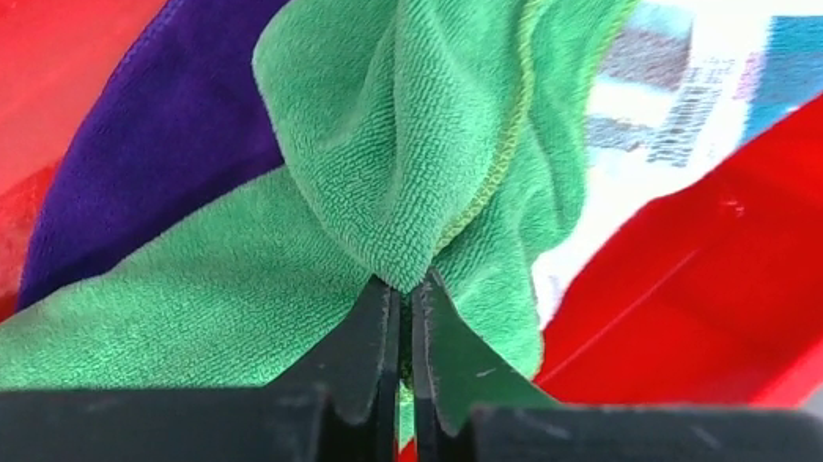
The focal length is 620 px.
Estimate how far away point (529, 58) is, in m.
0.157
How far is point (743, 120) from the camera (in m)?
0.185
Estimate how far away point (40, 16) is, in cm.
20.7
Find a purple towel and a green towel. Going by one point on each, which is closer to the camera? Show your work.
Purple towel: at (177, 132), depth: about 21.8 cm
Green towel: at (424, 76), depth: about 14.0 cm
Comparison: 14.0 < 21.8
Answer: green towel
